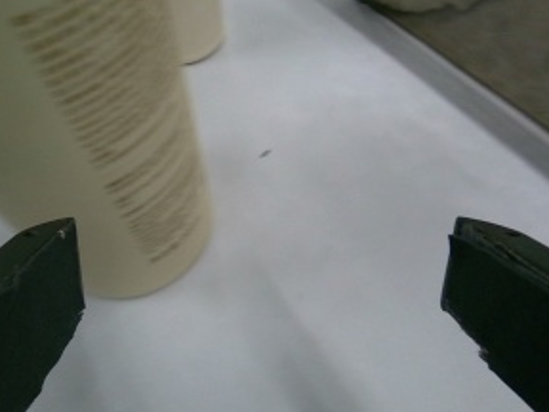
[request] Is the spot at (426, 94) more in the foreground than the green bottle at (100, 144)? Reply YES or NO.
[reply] NO.
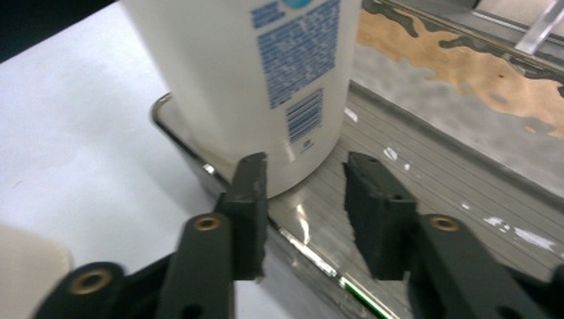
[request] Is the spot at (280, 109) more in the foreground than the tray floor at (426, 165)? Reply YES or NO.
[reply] YES.
